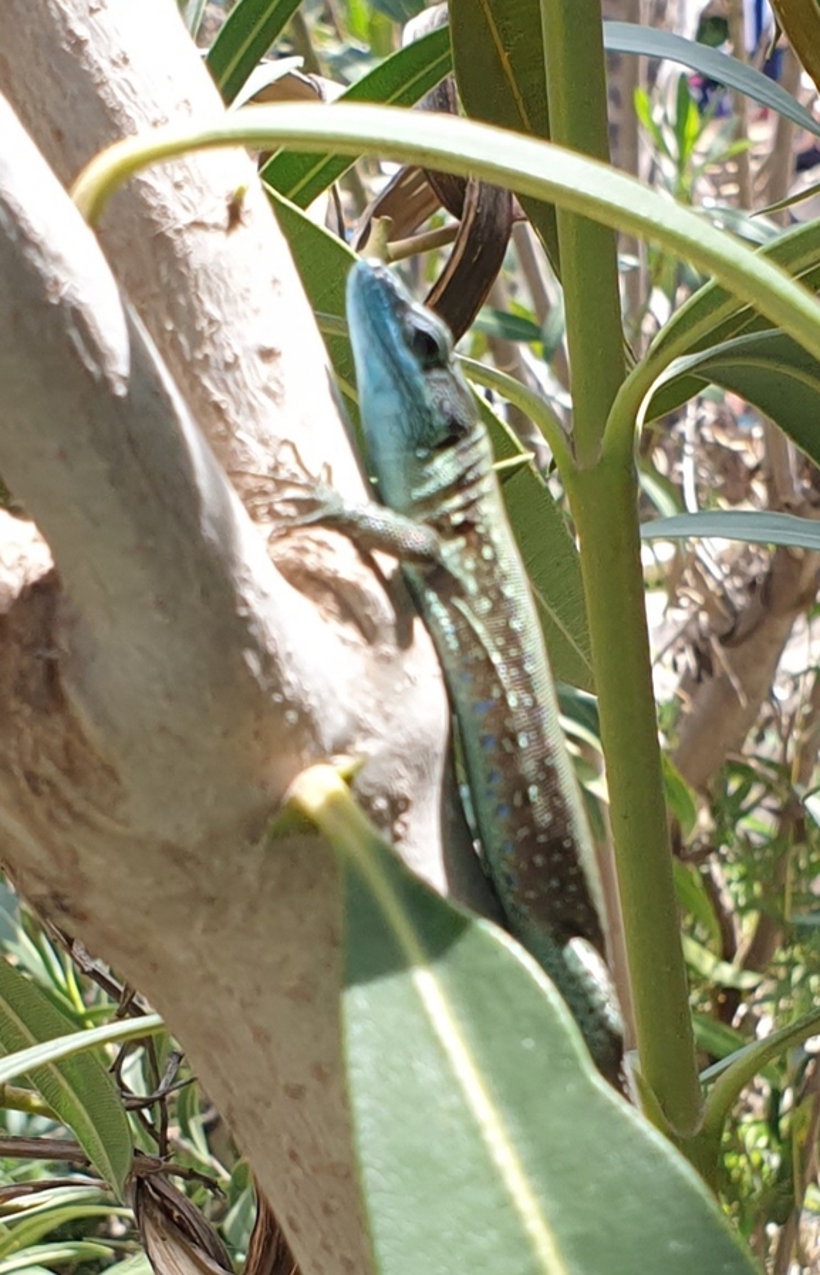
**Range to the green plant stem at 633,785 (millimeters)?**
The depth is 131 mm.

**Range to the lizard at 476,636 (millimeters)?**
The depth is 148 mm.

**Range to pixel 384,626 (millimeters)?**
The depth is 121 mm.

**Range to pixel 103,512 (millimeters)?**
The depth is 105 mm.

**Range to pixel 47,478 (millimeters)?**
The depth is 104 mm.

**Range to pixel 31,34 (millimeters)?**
The depth is 122 mm.

